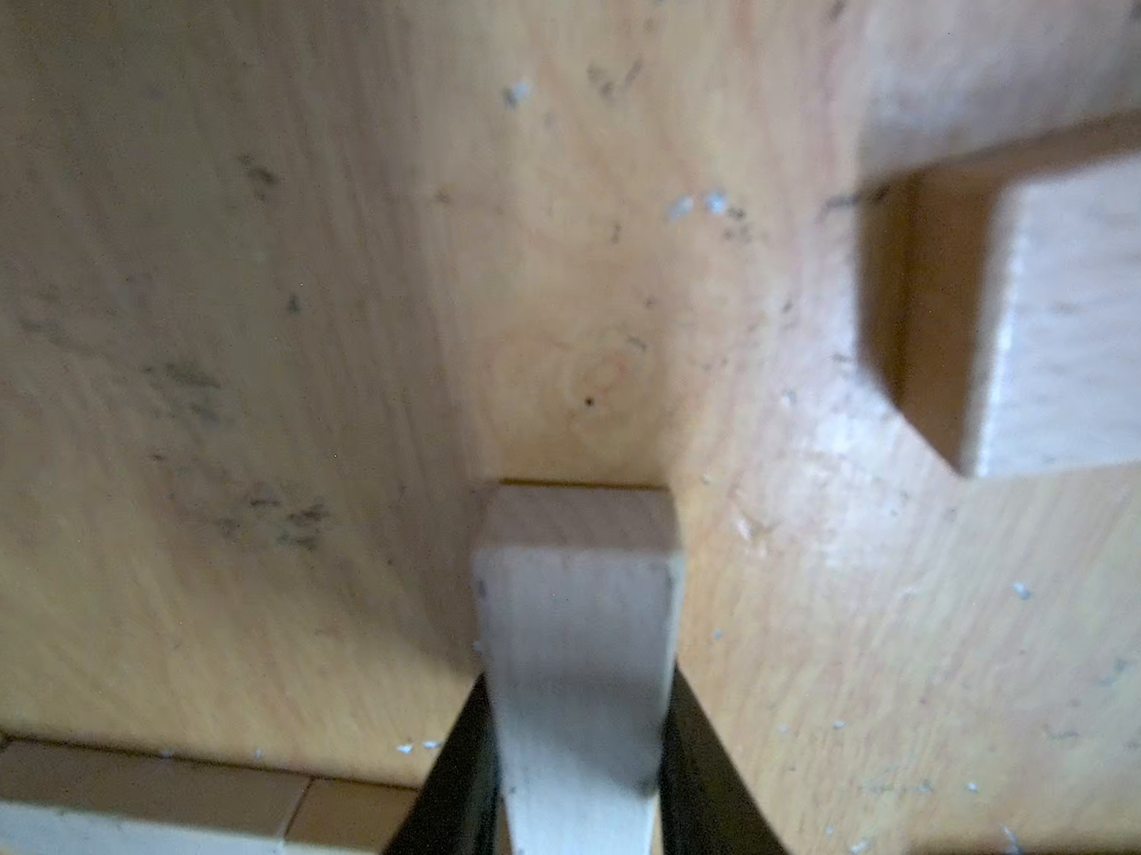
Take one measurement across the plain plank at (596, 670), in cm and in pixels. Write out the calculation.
Real size ≈ 2.8 cm
Edge pixels: (484, 670), (673, 670)
Apparent size = 673 − 484 = 189 px
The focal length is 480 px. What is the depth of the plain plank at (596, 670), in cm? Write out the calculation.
Distance from the camera = focal length × real size ÷ apparent size = 480 × 2.8 ÷ 189 = 7.1 cm
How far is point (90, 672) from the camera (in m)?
0.11
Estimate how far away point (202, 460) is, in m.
0.08
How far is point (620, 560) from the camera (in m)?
0.06
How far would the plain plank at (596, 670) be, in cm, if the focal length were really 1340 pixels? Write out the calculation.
Distance from the camera = focal length × real size ÷ apparent size = 1340 × 2.8 ÷ 189 = 19.9 cm
